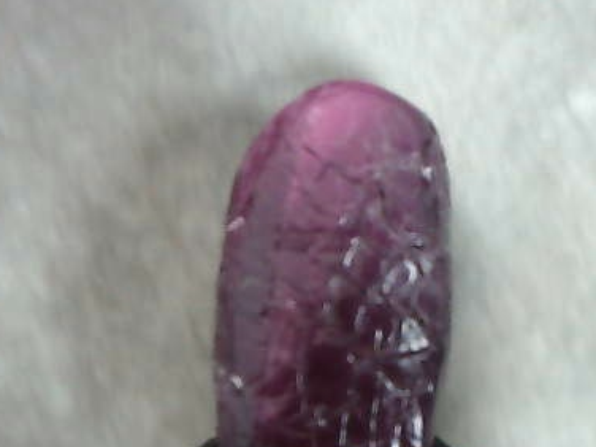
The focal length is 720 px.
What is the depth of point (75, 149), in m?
0.15
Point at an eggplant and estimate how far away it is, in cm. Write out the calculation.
Location: (333, 344)
Opposite edges: (216, 386), (436, 386)
Size in the image = 436 - 216 = 220 px
Real size: about 3.4 cm
Distance from the camera = focal length * real size / size in the image = 720 * 3.4 / 220 = 11.1 cm
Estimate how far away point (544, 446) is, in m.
0.15
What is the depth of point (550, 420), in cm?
15.2
